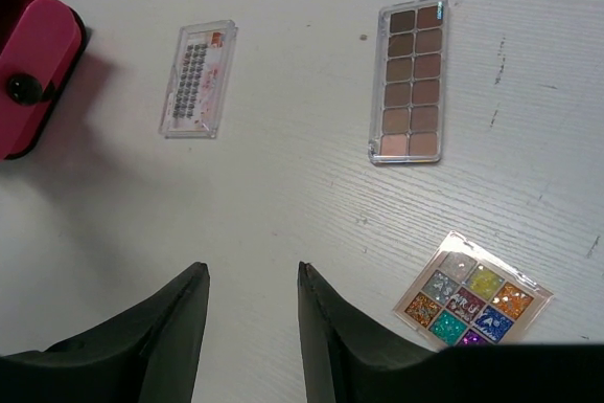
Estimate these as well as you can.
**From the camera's point of view, is the packet or the brown palette @ (412,83) farther away? Reply in plain English.**
The packet lies farther out.

**What is the longest dimension of the packet (millimetres)? Reply in plain English.**
Looks like 123 millimeters.

**If I'm looking through this camera, how far away is the square palette @ (472,303) (millimetres)? Reply in plain English.**
Around 269 millimeters.

